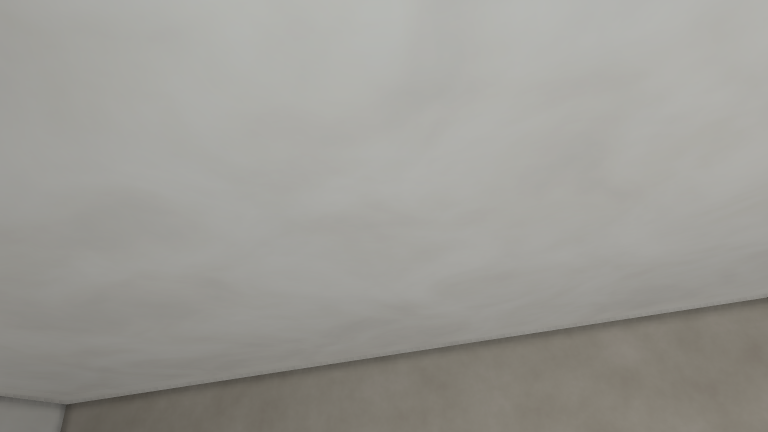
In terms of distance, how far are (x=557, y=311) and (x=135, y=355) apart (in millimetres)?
1457

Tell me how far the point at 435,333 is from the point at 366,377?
0.414 metres

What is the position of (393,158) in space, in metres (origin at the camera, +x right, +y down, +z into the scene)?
(0.015, -0.091, 0.718)

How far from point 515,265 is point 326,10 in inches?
34.35

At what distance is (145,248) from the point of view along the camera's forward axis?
89.1 cm

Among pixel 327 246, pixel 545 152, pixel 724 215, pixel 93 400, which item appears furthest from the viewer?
pixel 93 400

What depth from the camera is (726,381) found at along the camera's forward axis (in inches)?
64.40

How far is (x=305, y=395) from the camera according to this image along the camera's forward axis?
1919mm

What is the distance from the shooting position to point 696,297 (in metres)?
1.629

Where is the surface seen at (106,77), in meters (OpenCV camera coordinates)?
(-0.320, -0.160, 0.525)

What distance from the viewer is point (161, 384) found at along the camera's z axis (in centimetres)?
196.5

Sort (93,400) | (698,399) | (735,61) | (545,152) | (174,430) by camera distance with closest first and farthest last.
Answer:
(735,61) → (545,152) → (698,399) → (174,430) → (93,400)

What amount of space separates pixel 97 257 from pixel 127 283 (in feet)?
0.461

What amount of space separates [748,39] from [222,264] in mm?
970

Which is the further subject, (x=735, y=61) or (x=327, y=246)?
(x=327, y=246)

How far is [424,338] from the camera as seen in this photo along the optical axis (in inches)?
68.49

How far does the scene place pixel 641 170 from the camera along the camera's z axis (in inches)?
32.59

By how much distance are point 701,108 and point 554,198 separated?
278 mm

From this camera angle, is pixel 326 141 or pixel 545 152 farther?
pixel 545 152

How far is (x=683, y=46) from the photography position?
1.888 feet

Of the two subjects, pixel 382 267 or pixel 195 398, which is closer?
pixel 382 267

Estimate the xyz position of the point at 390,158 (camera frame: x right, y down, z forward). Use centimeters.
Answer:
(1.0, -9.1, 71.7)

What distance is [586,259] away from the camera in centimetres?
118.9
